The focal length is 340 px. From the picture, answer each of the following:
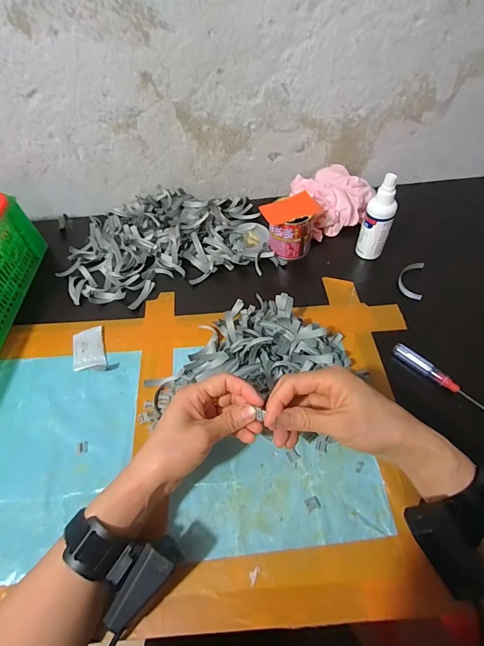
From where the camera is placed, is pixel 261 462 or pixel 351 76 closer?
pixel 261 462

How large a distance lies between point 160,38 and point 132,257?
0.293 meters

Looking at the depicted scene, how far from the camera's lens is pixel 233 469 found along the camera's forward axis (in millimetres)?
368

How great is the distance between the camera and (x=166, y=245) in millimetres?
552

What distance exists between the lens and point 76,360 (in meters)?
0.445

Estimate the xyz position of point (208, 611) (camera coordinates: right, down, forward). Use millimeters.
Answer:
(-29, 252, 301)

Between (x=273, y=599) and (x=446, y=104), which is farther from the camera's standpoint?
(x=446, y=104)

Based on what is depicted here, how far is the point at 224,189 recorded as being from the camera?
2.063 feet

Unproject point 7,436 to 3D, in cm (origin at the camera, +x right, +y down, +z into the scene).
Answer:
(-27.2, 13.2, 40.0)

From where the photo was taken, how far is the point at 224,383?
33.7 cm

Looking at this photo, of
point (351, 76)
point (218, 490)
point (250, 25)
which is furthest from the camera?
point (351, 76)

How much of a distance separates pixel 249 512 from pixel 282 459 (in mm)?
62

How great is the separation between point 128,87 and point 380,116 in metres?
0.385

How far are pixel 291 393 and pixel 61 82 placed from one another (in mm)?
523

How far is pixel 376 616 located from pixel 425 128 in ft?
2.146

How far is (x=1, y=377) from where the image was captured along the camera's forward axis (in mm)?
450

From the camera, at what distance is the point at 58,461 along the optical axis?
14.96 inches

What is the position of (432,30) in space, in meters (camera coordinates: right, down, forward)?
(0.254, -0.389, 0.458)

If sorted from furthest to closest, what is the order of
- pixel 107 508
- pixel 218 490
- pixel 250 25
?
1. pixel 250 25
2. pixel 218 490
3. pixel 107 508

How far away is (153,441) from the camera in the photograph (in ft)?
1.002

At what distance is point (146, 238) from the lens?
0.574 m

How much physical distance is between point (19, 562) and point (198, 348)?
28.1cm
